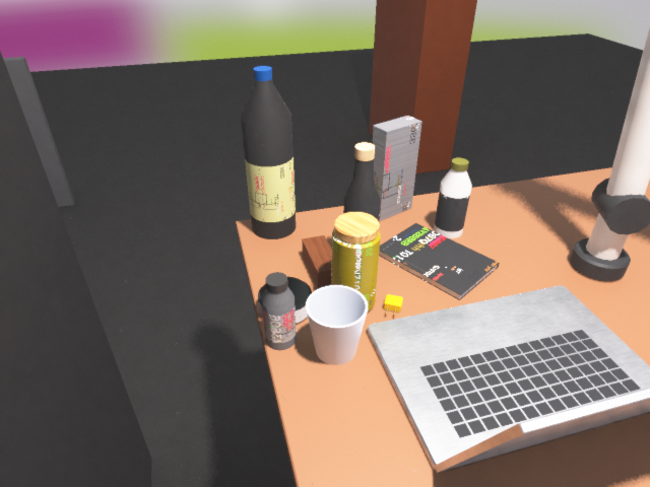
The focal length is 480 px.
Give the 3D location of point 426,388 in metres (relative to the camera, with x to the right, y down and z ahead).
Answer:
(0.133, 0.190, 0.631)

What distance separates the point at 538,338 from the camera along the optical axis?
0.704m

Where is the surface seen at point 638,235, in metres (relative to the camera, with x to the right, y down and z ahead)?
(0.614, -0.015, 0.943)

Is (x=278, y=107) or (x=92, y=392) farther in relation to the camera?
(x=92, y=392)

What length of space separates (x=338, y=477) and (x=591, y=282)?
22.06 inches

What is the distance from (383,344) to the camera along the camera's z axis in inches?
27.32

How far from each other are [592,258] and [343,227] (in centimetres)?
45.6

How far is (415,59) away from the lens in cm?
245.2

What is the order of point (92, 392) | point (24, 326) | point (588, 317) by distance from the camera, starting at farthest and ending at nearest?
1. point (92, 392)
2. point (588, 317)
3. point (24, 326)

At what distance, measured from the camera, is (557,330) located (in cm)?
71.7

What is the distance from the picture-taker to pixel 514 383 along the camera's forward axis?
637mm

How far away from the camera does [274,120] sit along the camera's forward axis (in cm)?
80.0

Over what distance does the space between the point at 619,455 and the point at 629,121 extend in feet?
1.515

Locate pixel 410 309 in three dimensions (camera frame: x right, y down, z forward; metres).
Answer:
(0.137, 0.107, 0.770)

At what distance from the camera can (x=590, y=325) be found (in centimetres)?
72.6

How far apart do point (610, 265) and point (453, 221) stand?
27.0cm

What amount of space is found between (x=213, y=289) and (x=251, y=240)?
1089 mm

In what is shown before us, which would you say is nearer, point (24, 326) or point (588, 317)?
point (24, 326)

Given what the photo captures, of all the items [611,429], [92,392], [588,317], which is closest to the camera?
[611,429]

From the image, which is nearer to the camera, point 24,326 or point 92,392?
point 24,326

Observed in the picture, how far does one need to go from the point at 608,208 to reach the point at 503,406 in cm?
37.8

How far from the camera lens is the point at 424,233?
92.7cm

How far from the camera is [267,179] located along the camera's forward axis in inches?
33.69
